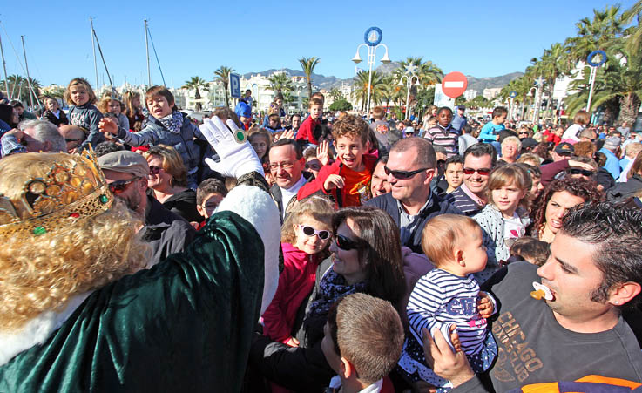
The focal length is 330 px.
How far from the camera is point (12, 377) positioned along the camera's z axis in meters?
0.83

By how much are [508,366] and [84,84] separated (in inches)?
246

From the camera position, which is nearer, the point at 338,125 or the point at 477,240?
the point at 477,240

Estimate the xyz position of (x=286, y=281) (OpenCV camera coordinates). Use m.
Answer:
(-0.25, 0.61, 2.35)

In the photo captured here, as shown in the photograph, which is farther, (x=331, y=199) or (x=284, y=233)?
(x=331, y=199)

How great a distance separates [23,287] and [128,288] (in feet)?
0.86

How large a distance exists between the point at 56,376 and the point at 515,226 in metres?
3.52

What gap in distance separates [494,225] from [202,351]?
2.97 m

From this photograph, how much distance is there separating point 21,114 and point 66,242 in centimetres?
913

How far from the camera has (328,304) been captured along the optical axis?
2.08 meters

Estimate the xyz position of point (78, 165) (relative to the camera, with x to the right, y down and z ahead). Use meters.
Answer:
(-0.82, -0.11, 1.11)

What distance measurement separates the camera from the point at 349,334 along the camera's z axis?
1.60 m

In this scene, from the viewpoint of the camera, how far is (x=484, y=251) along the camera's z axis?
2041 millimetres

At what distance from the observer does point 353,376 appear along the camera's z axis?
1.61m

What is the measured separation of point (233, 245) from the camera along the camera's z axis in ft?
3.54

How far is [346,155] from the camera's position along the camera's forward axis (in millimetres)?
3686

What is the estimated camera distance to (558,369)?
4.96ft

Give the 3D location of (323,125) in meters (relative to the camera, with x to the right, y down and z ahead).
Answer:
(0.06, -1.61, 7.38)

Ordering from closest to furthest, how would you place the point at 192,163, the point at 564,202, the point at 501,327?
the point at 501,327, the point at 564,202, the point at 192,163

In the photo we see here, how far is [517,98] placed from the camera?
67.6 meters

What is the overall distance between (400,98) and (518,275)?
175 feet

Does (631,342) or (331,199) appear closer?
(631,342)

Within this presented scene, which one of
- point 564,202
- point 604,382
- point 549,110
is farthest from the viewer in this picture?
point 549,110
